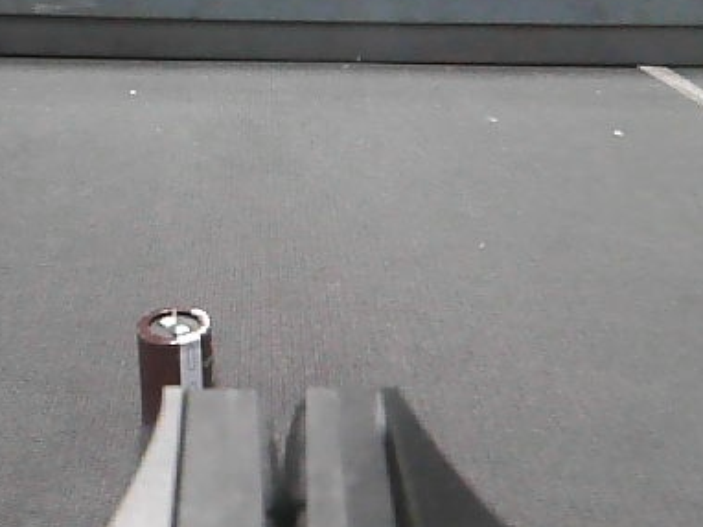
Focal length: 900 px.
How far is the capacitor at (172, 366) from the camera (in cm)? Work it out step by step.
True size ≈ 2.9 cm
Opposite edges: (138, 368), (211, 365)
Size in pixels = √((211 - 138)² + (368 - 365)²) = 73 px
Distance from the camera = focal length × true size / size in pixels = 900 × 2.9 / 73 = 35.8 cm
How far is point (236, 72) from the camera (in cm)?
85.2
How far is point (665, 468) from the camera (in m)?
0.348
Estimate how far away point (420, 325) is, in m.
0.441
